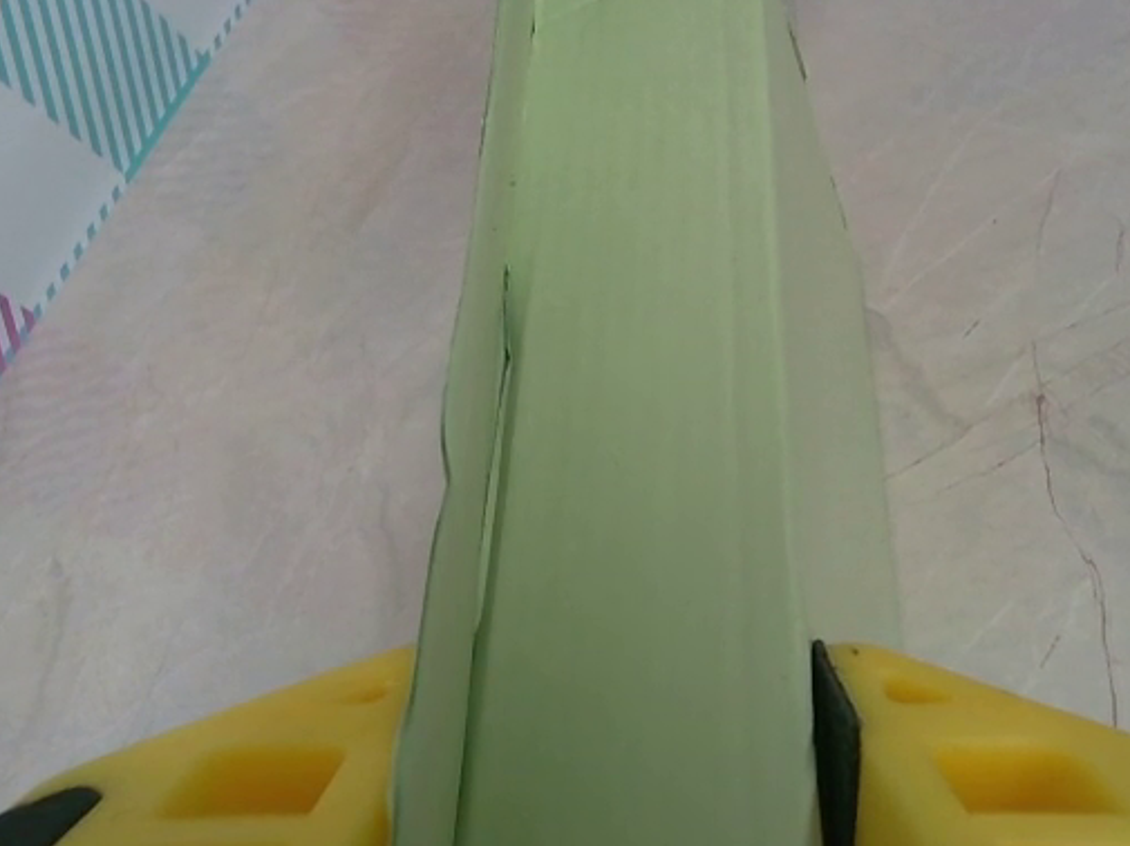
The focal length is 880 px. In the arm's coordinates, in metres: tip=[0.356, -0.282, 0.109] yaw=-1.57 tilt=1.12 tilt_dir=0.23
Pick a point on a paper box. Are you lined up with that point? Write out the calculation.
Paper box: pixel (665, 453)
Where the gripper would land if lowered straight down: (636, 698)
Error right in the picture ≈ 0.009 m
Error up in the picture ≈ 0.022 m
Picture right, in the arm's axes = (cos(yaw), sin(yaw)) = (cos(-1.57), sin(-1.57)) = (0.001, -1.000)
Picture up, in the arm's axes = (-sin(yaw), cos(yaw)) = (1.000, 0.001)
Move = error right * picture right + error up * picture up = 0.009 * (0.001, -1.000) + 0.022 * (1.000, 0.001) = (0.022, -0.009) m
Target = tip + move = (0.356, -0.282) + (0.022, -0.009) = (0.378, -0.291) m
Distance to move = sqrt(0.022^2 + (-0.009)^2) = 0.024 m
Lined up (within 0.02 m)? 0.024 >= 0.02, so no
